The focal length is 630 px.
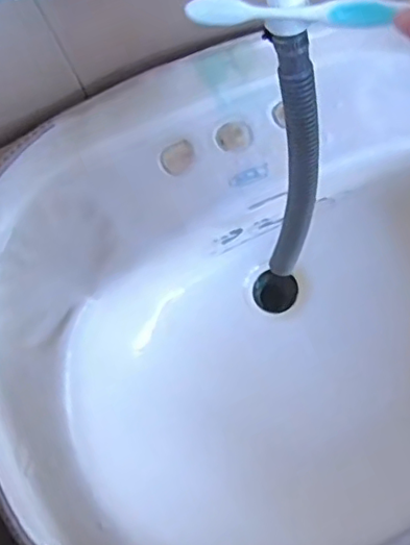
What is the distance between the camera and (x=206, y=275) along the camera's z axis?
638mm

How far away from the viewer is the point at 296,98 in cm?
34.0

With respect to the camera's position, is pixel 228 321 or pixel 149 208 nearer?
pixel 149 208

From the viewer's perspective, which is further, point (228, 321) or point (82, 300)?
point (228, 321)

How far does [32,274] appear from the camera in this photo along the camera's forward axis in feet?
1.73

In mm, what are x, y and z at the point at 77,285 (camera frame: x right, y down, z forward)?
(-103, 9, 532)

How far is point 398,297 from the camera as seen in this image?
62.7cm

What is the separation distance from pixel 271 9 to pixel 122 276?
29.9 cm

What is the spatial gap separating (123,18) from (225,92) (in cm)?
12.5

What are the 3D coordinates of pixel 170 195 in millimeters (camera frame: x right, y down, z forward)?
(-29, -67, 539)

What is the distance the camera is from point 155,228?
539mm

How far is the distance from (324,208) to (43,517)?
0.36m

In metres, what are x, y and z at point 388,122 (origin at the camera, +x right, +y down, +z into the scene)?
(0.164, -0.134, 0.536)

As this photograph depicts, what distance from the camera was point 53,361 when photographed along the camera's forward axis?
1.693ft

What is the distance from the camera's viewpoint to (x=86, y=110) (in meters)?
0.51

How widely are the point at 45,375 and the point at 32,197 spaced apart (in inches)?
5.64

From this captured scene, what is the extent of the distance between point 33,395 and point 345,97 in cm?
35.6

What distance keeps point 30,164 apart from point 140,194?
0.09 meters

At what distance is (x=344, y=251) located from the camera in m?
0.64

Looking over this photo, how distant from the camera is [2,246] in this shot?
52.4 cm
